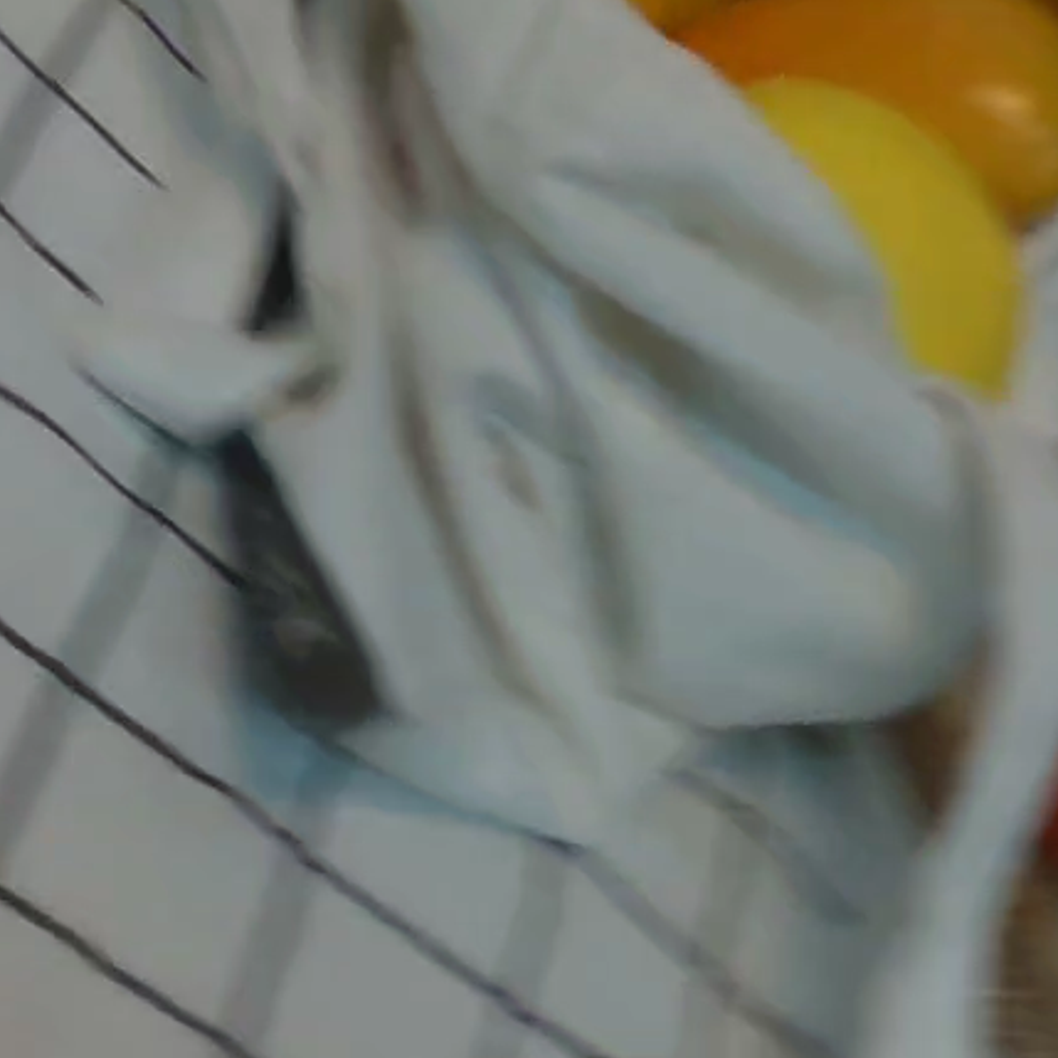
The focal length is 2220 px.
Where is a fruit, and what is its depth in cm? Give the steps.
Location: (930, 228)
Edges: (831, 85), (1009, 369)
Size in the image = √((1009 − 831)² + (369 − 85)²) = 335 px
True size ≈ 6.3 cm
Distance from the camera = focal length × true size / size in the image = 2220 × 6.3 / 335 = 41.7 cm
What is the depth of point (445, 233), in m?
0.368
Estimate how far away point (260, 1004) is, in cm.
31.9
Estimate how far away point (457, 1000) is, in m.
0.356
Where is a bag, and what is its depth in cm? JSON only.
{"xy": [607, 422], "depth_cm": 37.5}
